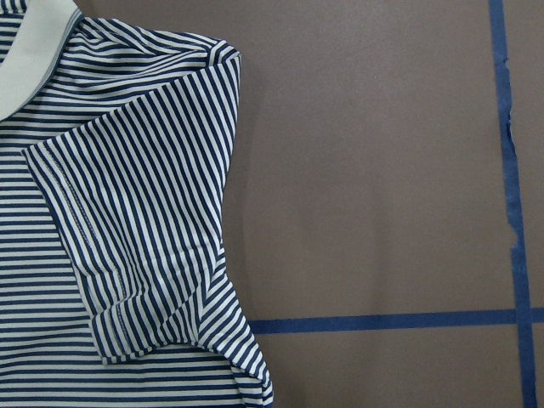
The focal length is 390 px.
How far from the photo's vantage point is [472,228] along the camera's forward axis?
270 millimetres

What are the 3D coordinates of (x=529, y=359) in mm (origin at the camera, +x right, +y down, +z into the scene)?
(172, 105, 262)

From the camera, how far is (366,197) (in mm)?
275

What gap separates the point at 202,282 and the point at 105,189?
9.4cm

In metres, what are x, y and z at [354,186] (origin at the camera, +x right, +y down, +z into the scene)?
(0.057, -0.011, 0.276)

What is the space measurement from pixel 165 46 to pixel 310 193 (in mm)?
150

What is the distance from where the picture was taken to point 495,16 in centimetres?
28.1

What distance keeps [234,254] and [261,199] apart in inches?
1.71

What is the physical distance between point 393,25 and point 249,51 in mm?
106

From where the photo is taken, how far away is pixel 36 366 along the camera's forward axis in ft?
0.872

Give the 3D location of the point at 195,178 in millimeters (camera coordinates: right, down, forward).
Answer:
(-52, -16, 267)

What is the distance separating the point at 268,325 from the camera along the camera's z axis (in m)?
0.271

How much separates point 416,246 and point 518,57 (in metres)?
0.154

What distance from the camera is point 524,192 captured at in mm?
271

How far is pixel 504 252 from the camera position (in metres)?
0.268

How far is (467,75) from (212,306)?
0.782ft

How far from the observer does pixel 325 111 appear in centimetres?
28.1

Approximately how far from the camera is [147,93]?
10.58 inches
